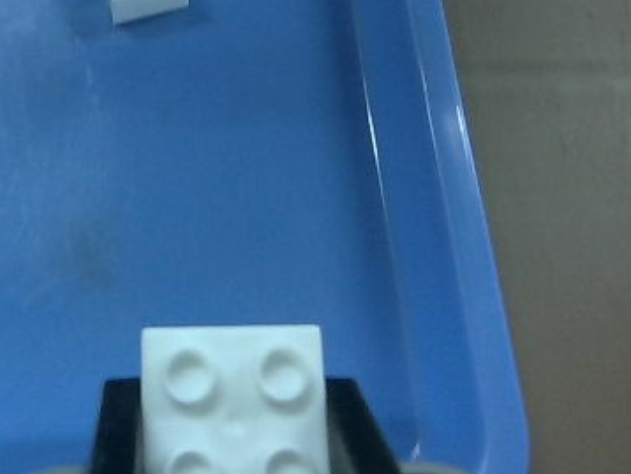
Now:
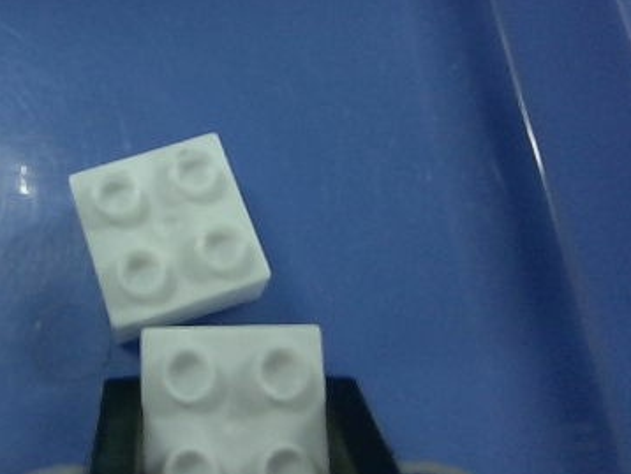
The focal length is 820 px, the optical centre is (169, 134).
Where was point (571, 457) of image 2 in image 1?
[341, 81]
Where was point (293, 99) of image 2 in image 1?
out of view
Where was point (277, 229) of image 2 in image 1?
out of view
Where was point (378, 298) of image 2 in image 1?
[250, 8]
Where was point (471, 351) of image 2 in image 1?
[296, 33]
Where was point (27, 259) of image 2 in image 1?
out of view
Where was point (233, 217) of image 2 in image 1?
out of view
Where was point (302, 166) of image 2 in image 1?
out of view
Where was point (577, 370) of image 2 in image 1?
[349, 44]
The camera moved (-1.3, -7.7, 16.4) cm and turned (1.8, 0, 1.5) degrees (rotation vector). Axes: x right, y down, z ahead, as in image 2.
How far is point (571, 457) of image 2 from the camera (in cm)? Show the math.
In image 1: (341, 81)
Lens distortion: small
Corrected for the turn = (341, 81) rotated by (-1.8, 0, -1.5) degrees = (340, 102)
Shift in y = 102 − 457 = -355 px
Pixels from centre = 102 − 134 = -32 px
Depth = (focal length × move down − pixels from centre × move ahead) ÷ shift = (820 × (-7.7) − (-32) × 16.4) ÷ (-355) = (-6314 − (-524.8)) ÷ (-355) = -5789.2 ÷ (-355) = 16.3 cm
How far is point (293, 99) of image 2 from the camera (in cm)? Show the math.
In image 1: out of view, so can't triangulate
Depth ≈ 19.3 cm
